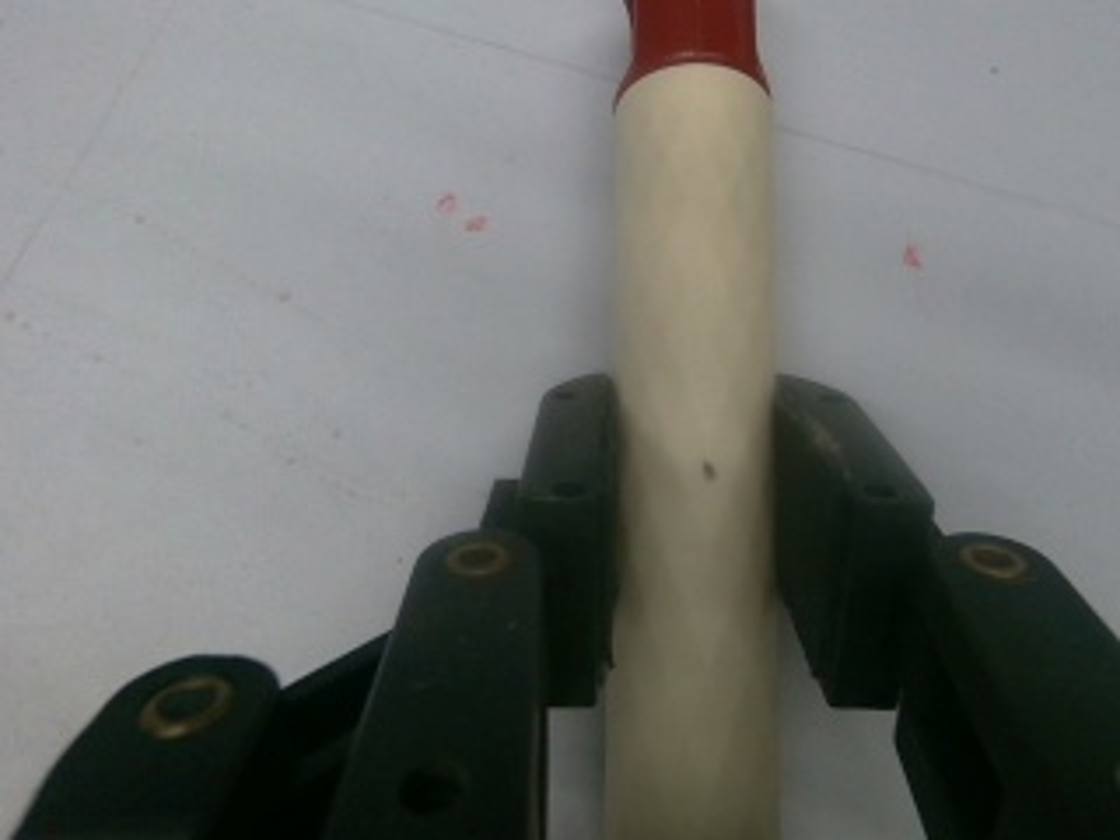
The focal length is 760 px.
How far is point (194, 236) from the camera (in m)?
0.12
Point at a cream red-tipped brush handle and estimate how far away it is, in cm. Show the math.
Pixel: (694, 712)
Edges: (621, 420), (768, 420)
Span in pixels = 768 - 621 = 147 px
Physical span ≈ 1.7 cm
Depth = focal length * physical span / span in pixels = 760 * 1.7 / 147 = 8.8 cm
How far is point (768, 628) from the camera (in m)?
0.09
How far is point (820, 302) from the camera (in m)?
0.12
